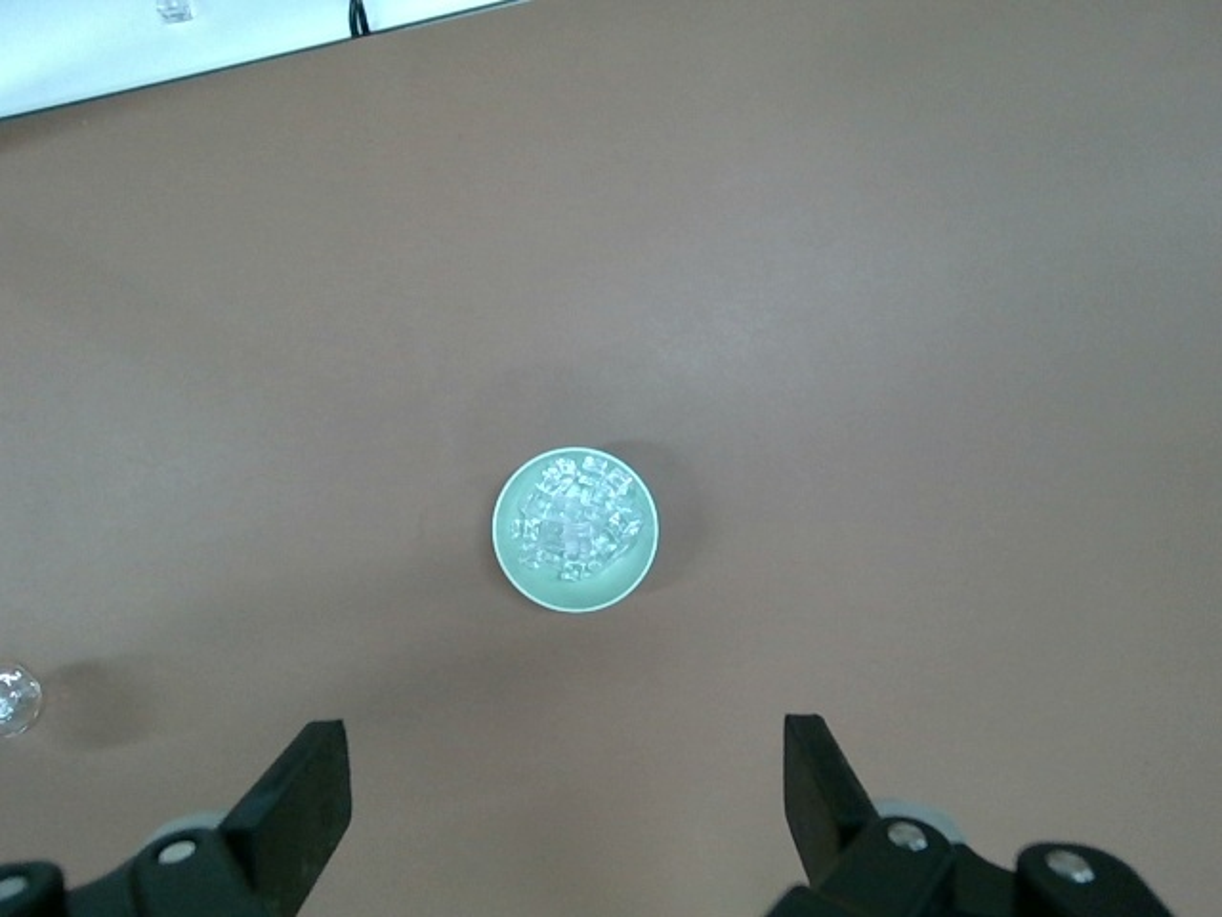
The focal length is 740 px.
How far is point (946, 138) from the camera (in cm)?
62.7
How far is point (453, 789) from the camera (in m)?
0.67
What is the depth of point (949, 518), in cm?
64.5
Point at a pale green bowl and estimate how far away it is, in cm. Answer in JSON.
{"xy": [621, 577], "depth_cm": 62.4}
